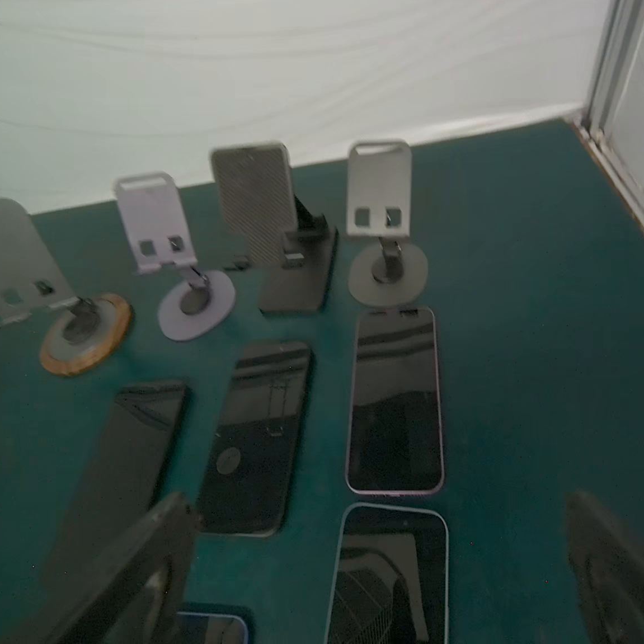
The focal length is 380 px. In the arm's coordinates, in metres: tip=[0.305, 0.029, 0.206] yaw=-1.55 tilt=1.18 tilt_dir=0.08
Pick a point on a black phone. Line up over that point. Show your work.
Black phone: at (391, 586)
Going straight down, the gripper lands at: (407, 600)
Offset right in the picture ≈ -0.009 m
Offset up in the picture ≈ 0.007 m
Picture right, in the arm's axes = (cos(yaw), sin(yaw)) = (cos(-1.55), sin(-1.55)) = (0.021, -1.000)
Picture up, in the arm's axes = (-sin(yaw), cos(yaw)) = (1.000, 0.021)
Move = offset right · picture right + offset up · picture up = -0.009 · (0.021, -1.000) + 0.007 · (1.000, 0.021) = (0.007, 0.009) m
Target = tip + move = (0.305, 0.029) + (0.007, 0.009) = (0.312, 0.038) m
Distance to move = √(0.007² + 0.009²) = 0.011 m
Already lined up (within 0.02 m)? 0.011 < 0.02, so yes
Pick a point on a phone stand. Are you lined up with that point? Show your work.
Phone stand: at (198, 304)
Going straight down, the gripper lands at: (407, 600)
Offset right in the picture ≈ -0.209 m
Offset up in the picture ≈ 0.246 m
Picture right, in the arm's axes = (cos(yaw), sin(yaw)) = (cos(-1.55), sin(-1.55)) = (0.021, -1.000)
Picture up, in the arm's axes = (-sin(yaw), cos(yaw)) = (1.000, 0.021)
Move = offset right · picture right + offset up · picture up = -0.209 · (0.021, -1.000) + 0.246 · (1.000, 0.021) = (0.242, 0.214) m
Target = tip + move = (0.305, 0.029) + (0.242, 0.214) = (0.547, 0.243) m
Distance to move = √(0.242² + 0.214²) = 0.323 m
Lined up (within 0.02 m)? 0.323 ≥ 0.02, so no
